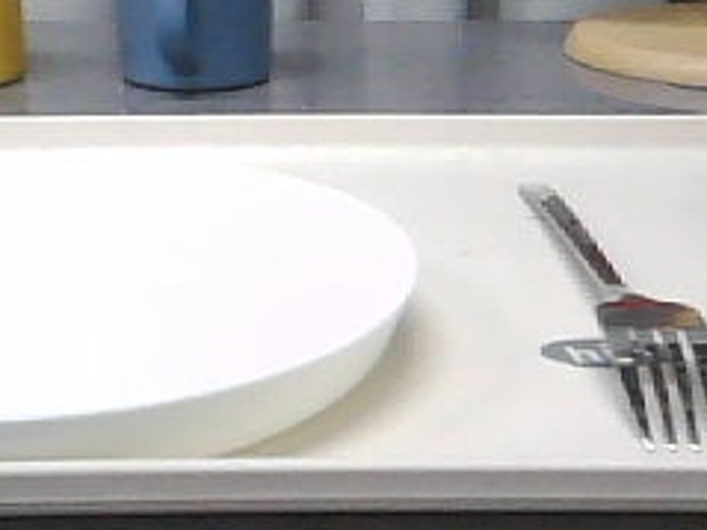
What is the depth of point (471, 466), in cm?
26.5
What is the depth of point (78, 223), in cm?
42.7
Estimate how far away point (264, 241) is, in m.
0.411
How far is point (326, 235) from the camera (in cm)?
39.5
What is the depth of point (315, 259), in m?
0.396
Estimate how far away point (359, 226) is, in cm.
38.4
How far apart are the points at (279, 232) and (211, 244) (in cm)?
2.2
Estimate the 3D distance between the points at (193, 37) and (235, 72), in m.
0.025
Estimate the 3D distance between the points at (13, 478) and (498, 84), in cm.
61.9
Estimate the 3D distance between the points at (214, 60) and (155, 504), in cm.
37.9
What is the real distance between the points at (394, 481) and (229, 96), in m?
0.382
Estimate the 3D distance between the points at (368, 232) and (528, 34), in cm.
44.9
